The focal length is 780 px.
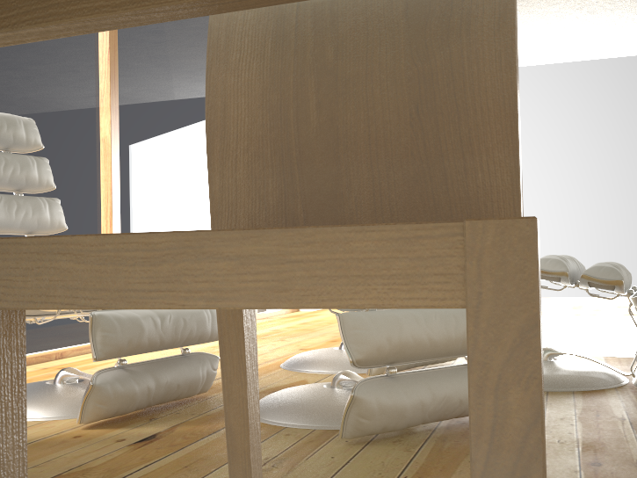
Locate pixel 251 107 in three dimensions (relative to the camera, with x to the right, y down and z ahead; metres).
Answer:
(-0.08, -0.15, 0.89)

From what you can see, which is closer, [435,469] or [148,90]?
[435,469]

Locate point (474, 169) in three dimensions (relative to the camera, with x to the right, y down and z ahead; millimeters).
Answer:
(164, -73, 822)

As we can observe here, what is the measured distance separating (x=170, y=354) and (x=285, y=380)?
3.44 ft

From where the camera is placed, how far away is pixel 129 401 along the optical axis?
2.07 meters

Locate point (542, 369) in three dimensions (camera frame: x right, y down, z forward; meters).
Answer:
(0.13, 0.07, 0.44)

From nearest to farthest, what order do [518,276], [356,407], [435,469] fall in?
[518,276] < [435,469] < [356,407]

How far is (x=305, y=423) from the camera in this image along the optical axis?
197 cm

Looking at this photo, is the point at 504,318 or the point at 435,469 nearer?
the point at 504,318

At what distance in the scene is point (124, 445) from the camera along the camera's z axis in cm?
181

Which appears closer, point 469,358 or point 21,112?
point 469,358

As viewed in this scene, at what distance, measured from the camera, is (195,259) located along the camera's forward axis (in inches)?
19.3

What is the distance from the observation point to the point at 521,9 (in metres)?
6.38

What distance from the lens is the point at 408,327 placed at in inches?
71.8

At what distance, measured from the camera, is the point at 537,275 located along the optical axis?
1.40 feet

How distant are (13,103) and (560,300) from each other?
5651 mm

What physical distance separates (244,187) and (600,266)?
178 centimetres

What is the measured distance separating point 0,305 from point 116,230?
11.9 ft

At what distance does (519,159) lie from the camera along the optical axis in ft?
2.65

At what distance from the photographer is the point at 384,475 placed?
1510 mm

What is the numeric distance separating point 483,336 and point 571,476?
1182mm

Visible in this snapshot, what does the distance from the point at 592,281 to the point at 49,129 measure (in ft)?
8.13

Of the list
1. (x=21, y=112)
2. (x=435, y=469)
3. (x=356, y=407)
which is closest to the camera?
(x=435, y=469)
